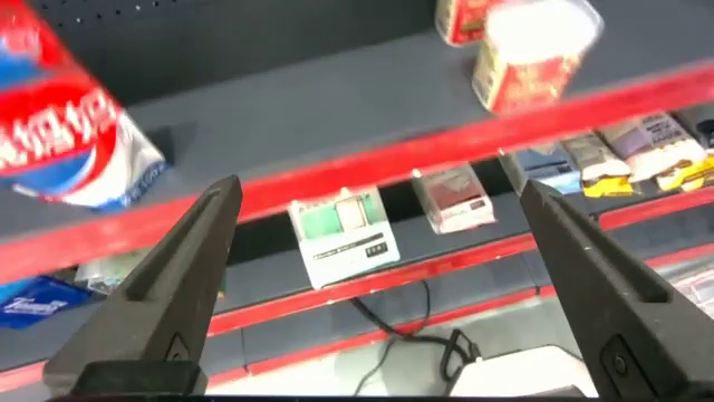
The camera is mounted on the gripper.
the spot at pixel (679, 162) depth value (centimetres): 75.7
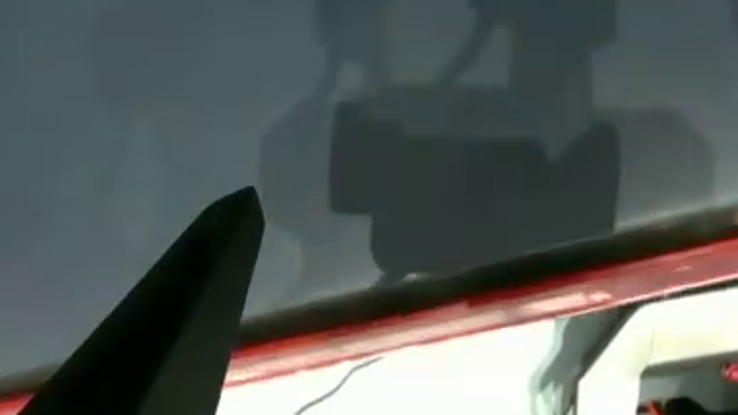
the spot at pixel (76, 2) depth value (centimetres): 22.1
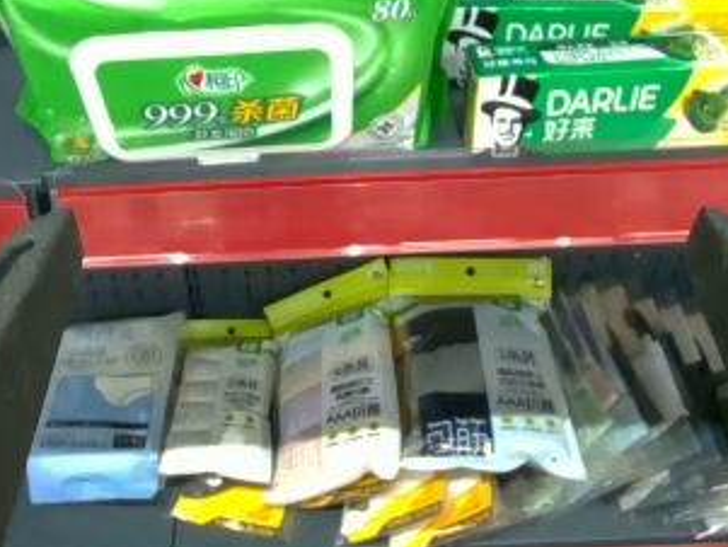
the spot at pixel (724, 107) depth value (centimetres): 41.1
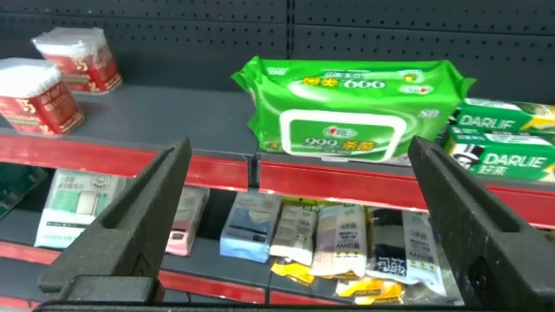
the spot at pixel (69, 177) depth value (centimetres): 73.3
